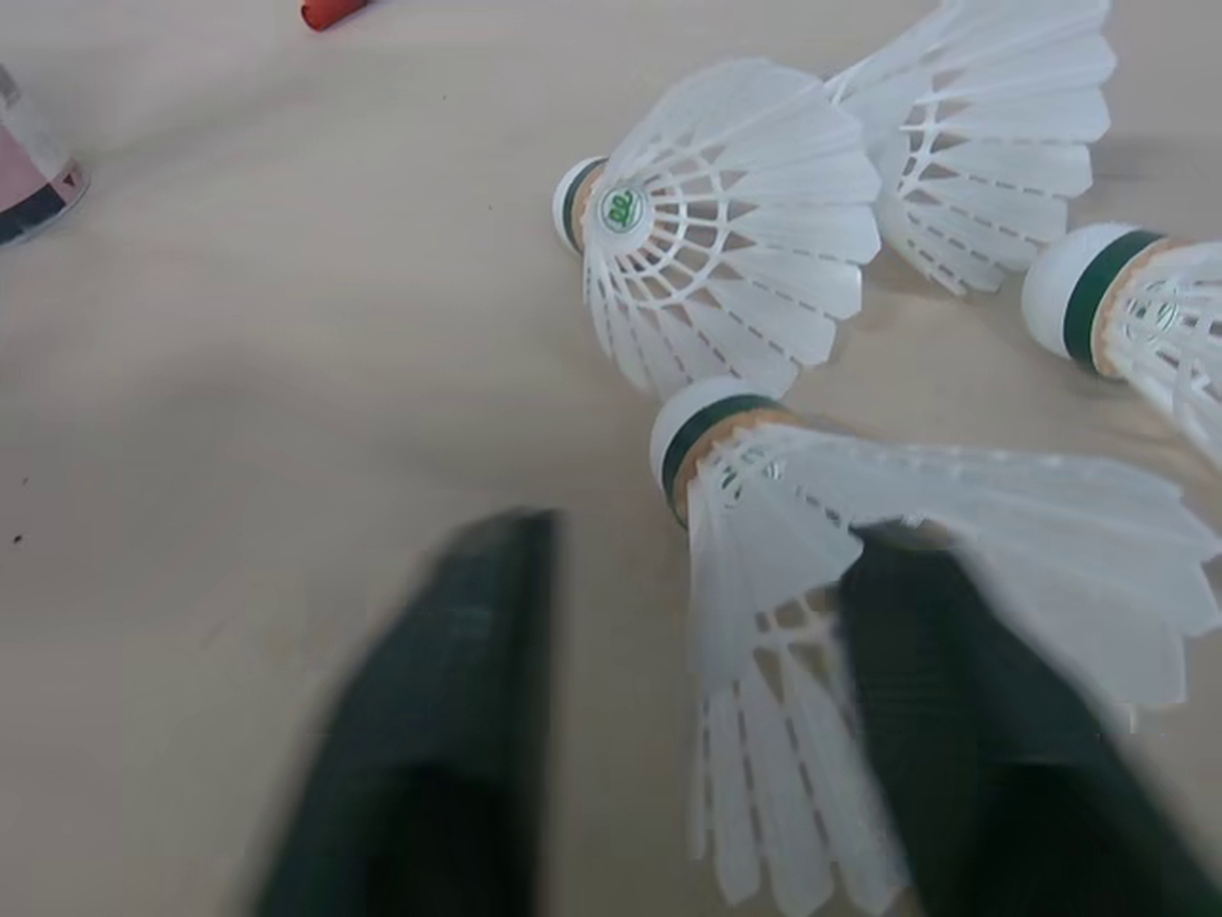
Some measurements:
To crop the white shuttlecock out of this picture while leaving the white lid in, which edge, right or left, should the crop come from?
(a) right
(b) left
b
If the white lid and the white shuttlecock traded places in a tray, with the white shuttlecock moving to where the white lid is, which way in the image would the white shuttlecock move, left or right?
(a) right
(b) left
a
